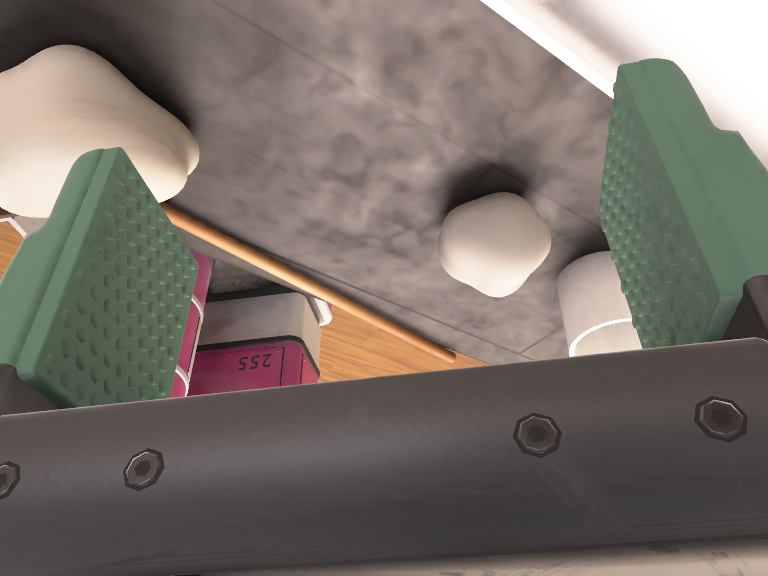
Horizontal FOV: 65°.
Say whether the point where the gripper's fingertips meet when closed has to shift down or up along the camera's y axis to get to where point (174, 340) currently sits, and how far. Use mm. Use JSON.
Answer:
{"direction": "down", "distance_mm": 34}

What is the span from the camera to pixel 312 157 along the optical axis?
43.9cm

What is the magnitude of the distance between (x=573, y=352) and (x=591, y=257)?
83mm

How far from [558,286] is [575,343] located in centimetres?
6.4

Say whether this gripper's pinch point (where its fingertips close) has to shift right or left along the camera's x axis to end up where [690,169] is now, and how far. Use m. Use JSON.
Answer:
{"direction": "right", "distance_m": 0.047}

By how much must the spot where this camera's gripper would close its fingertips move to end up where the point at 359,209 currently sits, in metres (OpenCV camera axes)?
(-0.017, -0.039, 0.352)

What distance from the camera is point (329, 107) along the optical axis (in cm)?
40.6

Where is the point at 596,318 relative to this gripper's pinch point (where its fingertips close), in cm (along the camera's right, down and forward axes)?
(17.1, 4.7, 35.5)

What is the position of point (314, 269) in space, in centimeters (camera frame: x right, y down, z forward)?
(-6.2, -1.6, 53.8)

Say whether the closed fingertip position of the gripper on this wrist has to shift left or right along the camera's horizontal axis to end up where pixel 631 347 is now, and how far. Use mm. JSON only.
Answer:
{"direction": "right", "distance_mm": 220}

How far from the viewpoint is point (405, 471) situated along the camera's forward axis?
62 mm

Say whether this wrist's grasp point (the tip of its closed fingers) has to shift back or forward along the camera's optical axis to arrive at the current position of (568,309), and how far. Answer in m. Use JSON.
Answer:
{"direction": "forward", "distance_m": 0.386}

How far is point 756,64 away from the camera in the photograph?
1.245ft

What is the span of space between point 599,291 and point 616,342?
7.5 centimetres

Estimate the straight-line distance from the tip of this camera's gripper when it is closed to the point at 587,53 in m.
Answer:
0.267

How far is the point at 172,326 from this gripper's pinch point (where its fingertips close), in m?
0.054

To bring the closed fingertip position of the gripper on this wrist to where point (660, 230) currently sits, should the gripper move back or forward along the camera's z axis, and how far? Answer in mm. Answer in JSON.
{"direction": "back", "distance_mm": 34}

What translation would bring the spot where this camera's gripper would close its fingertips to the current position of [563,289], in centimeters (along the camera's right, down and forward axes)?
(15.9, 2.4, 40.1)

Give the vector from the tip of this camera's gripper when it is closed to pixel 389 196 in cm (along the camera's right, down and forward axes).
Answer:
(0.6, -4.8, 34.1)

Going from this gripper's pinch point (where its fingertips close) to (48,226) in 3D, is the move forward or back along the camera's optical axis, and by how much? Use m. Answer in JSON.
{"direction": "back", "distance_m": 0.021}
